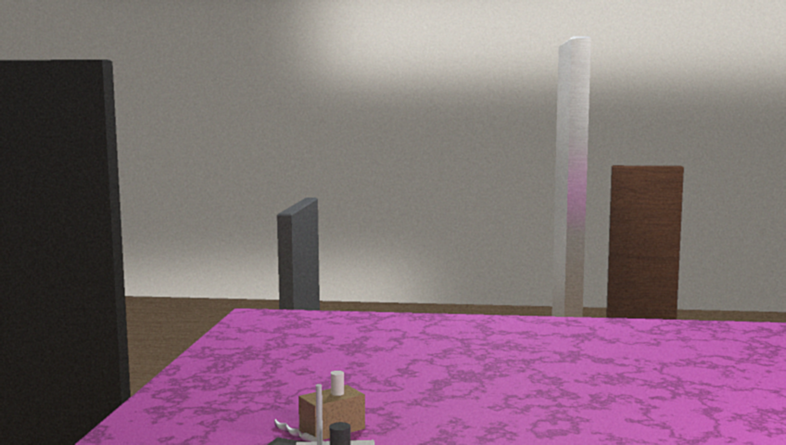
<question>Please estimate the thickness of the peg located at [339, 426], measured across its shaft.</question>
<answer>around 0.022 m</answer>
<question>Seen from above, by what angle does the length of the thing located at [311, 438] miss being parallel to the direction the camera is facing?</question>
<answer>around 43 deg</answer>
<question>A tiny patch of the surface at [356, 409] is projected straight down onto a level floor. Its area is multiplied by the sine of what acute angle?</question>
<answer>around 0 deg</answer>
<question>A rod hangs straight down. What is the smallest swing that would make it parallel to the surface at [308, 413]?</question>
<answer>around 0 deg</answer>
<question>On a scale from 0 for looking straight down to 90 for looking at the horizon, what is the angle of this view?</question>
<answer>around 81 deg</answer>
